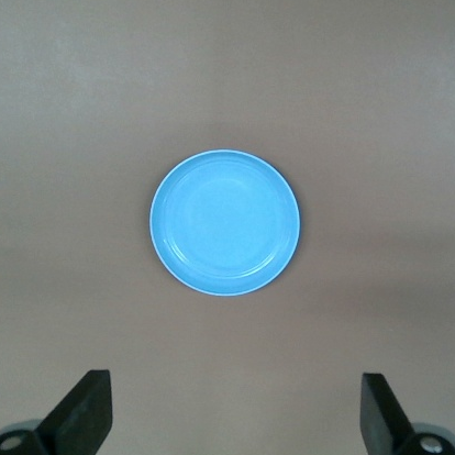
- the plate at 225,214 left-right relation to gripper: Left
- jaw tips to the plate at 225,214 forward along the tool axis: 0.421 m
